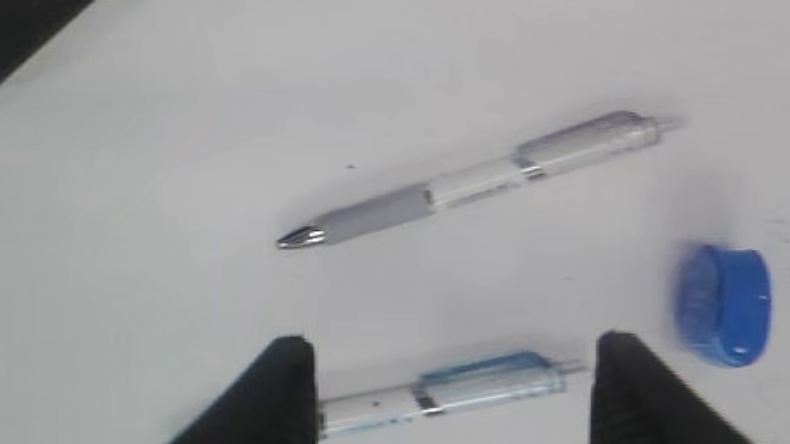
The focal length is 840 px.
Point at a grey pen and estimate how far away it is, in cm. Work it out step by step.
Location: (475, 179)
Endpoints: (276, 242), (667, 117)
Size in pixels = √((667 − 276)² + (242 − 117)²) = 410 px
Real size ≈ 14.5 cm
Depth = focal length × real size / size in pixels = 840 × 14.5 / 410 = 29.7 cm
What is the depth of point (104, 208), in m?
0.291
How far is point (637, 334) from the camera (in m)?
0.300
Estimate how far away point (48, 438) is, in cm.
28.9
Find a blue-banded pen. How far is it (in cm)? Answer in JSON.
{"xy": [448, 390], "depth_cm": 28.8}
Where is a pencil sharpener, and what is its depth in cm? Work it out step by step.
Location: (722, 300)
Endpoints: (722, 247), (722, 366)
Size in pixels = 366 − 247 = 119 px
Real size ≈ 3.8 cm
Depth = focal length × real size / size in pixels = 840 × 3.8 / 119 = 26.8 cm
